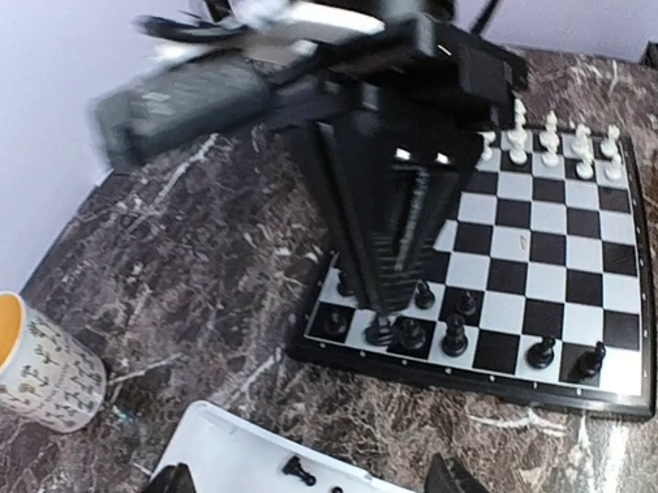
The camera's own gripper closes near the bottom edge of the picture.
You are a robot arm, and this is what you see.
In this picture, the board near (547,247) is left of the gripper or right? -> right
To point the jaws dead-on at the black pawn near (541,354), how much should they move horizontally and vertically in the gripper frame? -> right by 15.7 centimeters, down by 8.4 centimeters
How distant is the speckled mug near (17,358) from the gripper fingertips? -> 28.4 centimeters
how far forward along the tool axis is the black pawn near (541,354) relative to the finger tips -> 15.0 centimeters
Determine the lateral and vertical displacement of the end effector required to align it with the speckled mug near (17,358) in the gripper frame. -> left by 21.3 centimeters, down by 10.1 centimeters
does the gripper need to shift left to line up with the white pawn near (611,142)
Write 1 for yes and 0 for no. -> 0
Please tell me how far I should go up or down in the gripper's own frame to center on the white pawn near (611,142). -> up by 3.7 centimeters
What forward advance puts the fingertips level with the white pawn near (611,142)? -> 29.9 centimeters
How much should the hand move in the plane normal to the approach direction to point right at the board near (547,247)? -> right by 19.4 centimeters, down by 4.3 centimeters
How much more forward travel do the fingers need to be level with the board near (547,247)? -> 23.3 centimeters
